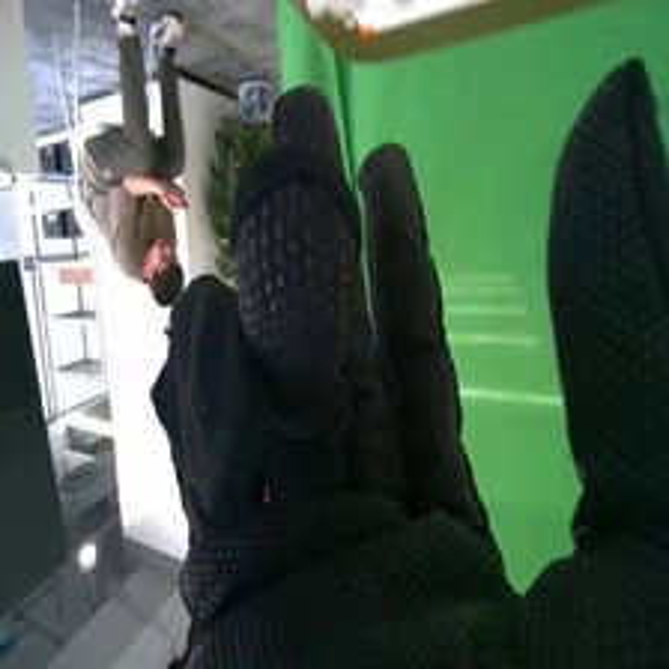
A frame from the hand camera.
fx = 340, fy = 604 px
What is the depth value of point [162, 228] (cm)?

Point [162, 228] appears at a camera distance of 201.8 centimetres.

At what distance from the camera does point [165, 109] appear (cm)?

Looking through the camera, point [165, 109] is about 203.2 centimetres away.

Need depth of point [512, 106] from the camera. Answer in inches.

The camera is separated from point [512, 106] by 39.3 inches.

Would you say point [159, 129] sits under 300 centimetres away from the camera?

Yes

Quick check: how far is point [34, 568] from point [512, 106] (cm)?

Straight-line distance, point [34, 568] to point [512, 106]: 132.2 centimetres.

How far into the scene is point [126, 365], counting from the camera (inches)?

From where the picture was taken, point [126, 365] is about 109.3 inches away.

